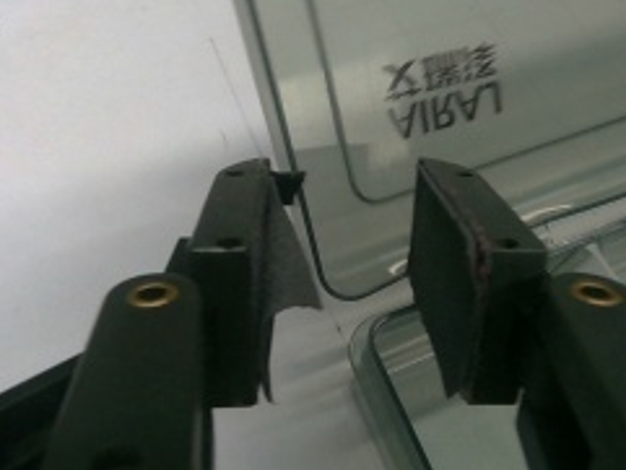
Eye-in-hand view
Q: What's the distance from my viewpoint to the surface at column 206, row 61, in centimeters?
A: approx. 17.8cm
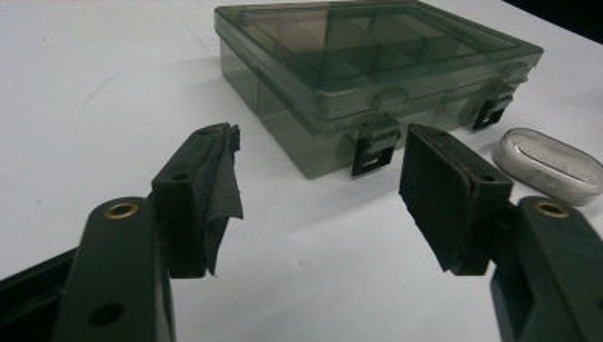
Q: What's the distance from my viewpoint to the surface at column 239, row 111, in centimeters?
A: approx. 22.3cm
